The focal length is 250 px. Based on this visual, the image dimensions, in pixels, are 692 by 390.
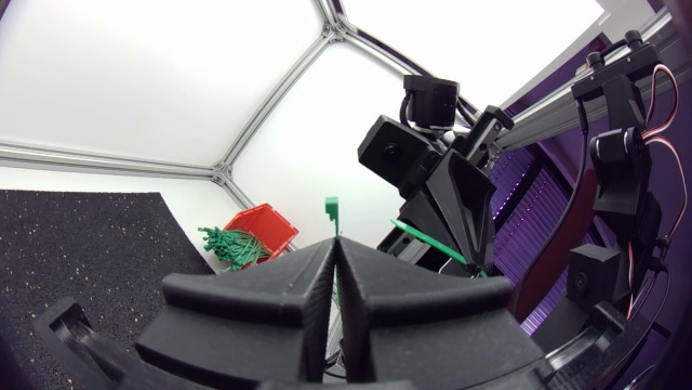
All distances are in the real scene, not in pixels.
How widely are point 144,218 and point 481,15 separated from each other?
88.6 centimetres

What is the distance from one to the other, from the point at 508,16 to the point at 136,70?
81.6 centimetres

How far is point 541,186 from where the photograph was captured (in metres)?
2.091

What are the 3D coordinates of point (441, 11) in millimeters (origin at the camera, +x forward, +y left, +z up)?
(453, -255, 398)

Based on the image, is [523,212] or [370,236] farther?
[523,212]

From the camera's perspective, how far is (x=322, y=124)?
868 mm

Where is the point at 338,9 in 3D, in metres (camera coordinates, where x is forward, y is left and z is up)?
(0.737, -0.011, 0.603)

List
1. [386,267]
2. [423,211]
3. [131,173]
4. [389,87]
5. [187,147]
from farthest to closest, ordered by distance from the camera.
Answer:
1. [389,87]
2. [187,147]
3. [131,173]
4. [423,211]
5. [386,267]

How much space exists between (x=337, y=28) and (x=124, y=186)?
0.885 m

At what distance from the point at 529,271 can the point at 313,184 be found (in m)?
0.747

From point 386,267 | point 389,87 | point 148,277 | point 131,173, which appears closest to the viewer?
point 386,267

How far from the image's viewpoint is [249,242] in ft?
1.982

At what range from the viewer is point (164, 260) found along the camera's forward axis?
401 millimetres

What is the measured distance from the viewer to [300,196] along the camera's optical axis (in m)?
0.877

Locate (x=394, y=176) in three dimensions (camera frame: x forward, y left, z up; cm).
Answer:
(20.2, -4.9, 0.1)

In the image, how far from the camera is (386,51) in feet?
2.630

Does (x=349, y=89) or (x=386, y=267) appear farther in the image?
(x=349, y=89)

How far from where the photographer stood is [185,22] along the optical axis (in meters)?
0.408

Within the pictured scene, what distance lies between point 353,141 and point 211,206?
1.746ft

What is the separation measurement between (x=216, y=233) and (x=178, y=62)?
436 mm

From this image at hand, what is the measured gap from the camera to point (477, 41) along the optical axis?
0.454 meters

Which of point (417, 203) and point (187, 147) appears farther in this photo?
point (187, 147)

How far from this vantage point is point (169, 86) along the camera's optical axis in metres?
0.502
